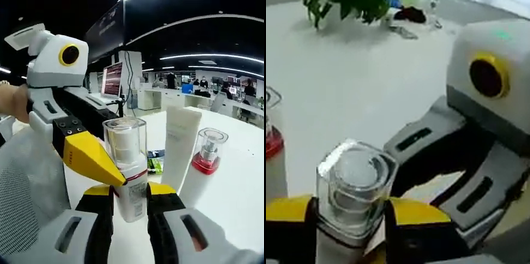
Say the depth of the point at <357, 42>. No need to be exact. approximately 84 cm
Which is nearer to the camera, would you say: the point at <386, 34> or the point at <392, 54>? the point at <392, 54>
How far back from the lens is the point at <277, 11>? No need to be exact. approximately 105 cm
